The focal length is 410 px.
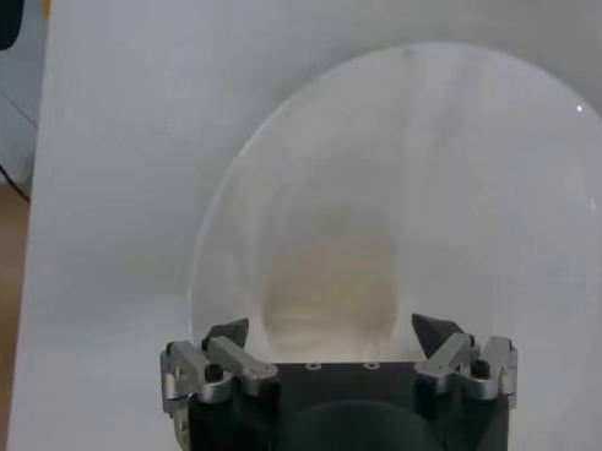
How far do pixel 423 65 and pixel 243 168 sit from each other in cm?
11.9

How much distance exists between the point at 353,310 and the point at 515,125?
15.7 centimetres

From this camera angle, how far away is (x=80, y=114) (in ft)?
0.76

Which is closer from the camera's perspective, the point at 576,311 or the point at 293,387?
the point at 293,387

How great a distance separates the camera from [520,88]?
0.24 metres

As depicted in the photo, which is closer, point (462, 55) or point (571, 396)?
point (462, 55)

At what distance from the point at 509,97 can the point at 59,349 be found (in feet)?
1.00

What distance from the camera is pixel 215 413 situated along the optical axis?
140 millimetres

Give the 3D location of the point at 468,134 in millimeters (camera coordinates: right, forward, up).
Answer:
(107, 255, 58)

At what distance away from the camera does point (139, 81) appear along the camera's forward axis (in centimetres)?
23.5

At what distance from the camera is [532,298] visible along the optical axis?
27.1 cm

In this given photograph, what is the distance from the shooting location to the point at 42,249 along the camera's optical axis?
0.23m

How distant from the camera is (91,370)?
0.23 m

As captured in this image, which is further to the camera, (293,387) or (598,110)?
(598,110)

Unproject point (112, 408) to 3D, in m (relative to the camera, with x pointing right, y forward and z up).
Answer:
(-0.110, 0.236, -0.107)

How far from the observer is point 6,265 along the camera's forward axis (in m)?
0.79

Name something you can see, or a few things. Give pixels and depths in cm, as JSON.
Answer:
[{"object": "baozi", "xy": [330, 288], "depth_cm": 24.9}, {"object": "plate", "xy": [508, 184], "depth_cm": 26.5}]

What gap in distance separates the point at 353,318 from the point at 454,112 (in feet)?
0.47
